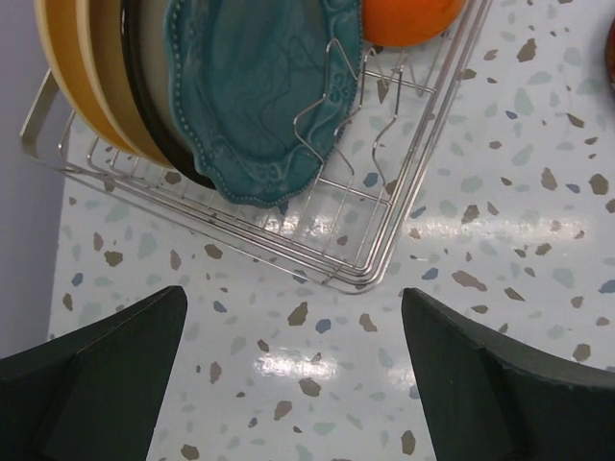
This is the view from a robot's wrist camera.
Looking at this photo, what's the depth of the surface at (60, 419) in centimetres? Leave out the unit. 7.3
Looking at this photo, what's the depth of the surface at (204, 103) in centimetres? Leave out the unit. 22.0
Looking at this photo, what's the depth of the surface at (357, 345) in centimetres? Leave out the unit. 34.3
Looking at this photo, what's the depth of the surface at (101, 246) in centimetres? Leave out the unit. 40.0
Looking at this photo, what's the depth of the surface at (548, 174) in centimetres? Leave out the unit. 33.1
Looking at this photo, what's the depth of the surface at (146, 116) in centimetres? Leave out the unit. 21.5
Compute the depth of the surface at (228, 220) in camera coordinates. I need it in centimetres. Leave out the unit. 37.8
Kindly provide the distance between the surface at (60, 419) and the surface at (101, 246). I need it in centimetres. Leave out the unit. 37.3
